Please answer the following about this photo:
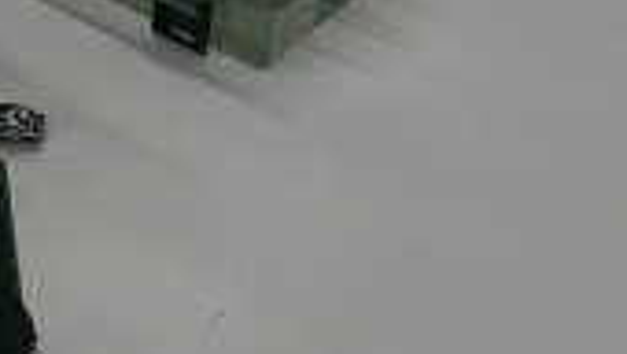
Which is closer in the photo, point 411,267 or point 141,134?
point 411,267

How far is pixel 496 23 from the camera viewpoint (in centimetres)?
38.0

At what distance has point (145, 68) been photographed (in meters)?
0.33

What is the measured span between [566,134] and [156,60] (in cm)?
17.1

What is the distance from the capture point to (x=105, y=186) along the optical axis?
27.7 centimetres

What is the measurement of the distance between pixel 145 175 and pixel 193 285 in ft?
0.17

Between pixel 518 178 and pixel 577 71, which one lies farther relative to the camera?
pixel 577 71

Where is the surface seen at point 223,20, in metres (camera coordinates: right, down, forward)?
(-0.037, -0.065, 0.327)

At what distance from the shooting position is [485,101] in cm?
33.6

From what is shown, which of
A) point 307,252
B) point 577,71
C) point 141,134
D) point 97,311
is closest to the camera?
point 97,311

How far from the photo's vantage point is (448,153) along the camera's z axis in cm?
30.9

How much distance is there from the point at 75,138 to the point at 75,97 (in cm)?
2.3

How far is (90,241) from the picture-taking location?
25.9 centimetres

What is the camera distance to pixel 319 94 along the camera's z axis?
326 millimetres

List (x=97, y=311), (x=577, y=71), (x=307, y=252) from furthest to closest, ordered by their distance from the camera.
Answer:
(x=577, y=71) → (x=307, y=252) → (x=97, y=311)

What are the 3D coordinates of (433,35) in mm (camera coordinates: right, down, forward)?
(55, -66, 367)

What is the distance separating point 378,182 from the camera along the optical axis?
293 millimetres

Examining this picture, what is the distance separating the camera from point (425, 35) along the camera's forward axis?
1.203 ft

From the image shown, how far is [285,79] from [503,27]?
0.382ft

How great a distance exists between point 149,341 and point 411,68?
0.567ft

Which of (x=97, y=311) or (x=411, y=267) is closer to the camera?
(x=97, y=311)

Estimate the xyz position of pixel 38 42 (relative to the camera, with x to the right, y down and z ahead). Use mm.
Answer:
(-114, -56, 332)

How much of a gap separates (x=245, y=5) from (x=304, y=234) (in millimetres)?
102
